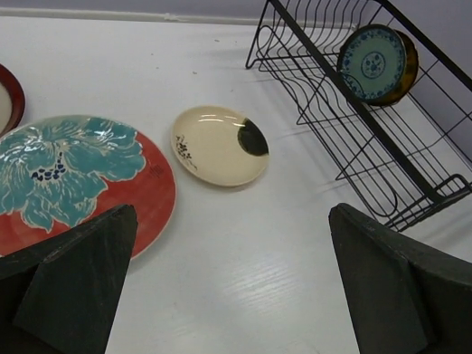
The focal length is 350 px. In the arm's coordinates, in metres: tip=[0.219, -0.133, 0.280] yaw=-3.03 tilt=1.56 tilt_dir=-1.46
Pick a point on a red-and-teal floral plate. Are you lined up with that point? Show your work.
Red-and-teal floral plate: at (60, 169)
Spot straight below the gripper: (154, 348)
Error right in the picture ≈ -0.141 m
Error up in the picture ≈ 0.182 m
Picture right, in the arm's axes = (cos(yaw), sin(yaw)) = (cos(-3.03), sin(-3.03)) = (-0.994, -0.111)
Picture up, in the arm's axes = (-sin(yaw), cos(yaw)) = (0.111, -0.994)
Move = error right * picture right + error up * picture up = -0.141 * (-0.994, -0.111) + 0.182 * (0.111, -0.994) = (0.160, -0.165) m
New position = tip + move = (0.219, -0.133) + (0.160, -0.165) = (0.379, -0.298) m
Distance to move = sqrt(0.160^2 + (-0.165)^2) = 0.230 m
Lined up (within 0.02 m)? 0.230 >= 0.02, so no
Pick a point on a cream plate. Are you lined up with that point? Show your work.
Cream plate: at (217, 142)
Spot straight below the gripper: (154, 348)
Error right in the picture ≈ 0.050 m
Error up in the picture ≈ 0.288 m
Picture right, in the arm's axes = (cos(yaw), sin(yaw)) = (cos(-3.03), sin(-3.03)) = (-0.994, -0.111)
Picture up, in the arm's axes = (-sin(yaw), cos(yaw)) = (0.111, -0.994)
Move = error right * picture right + error up * picture up = 0.050 * (-0.994, -0.111) + 0.288 * (0.111, -0.994) = (-0.018, -0.292) m
New position = tip + move = (0.219, -0.133) + (-0.018, -0.292) = (0.201, -0.425) m
Distance to move = sqrt((-0.018)^2 + (-0.292)^2) = 0.293 m
Lined up (within 0.02 m)? 0.293 >= 0.02, so no
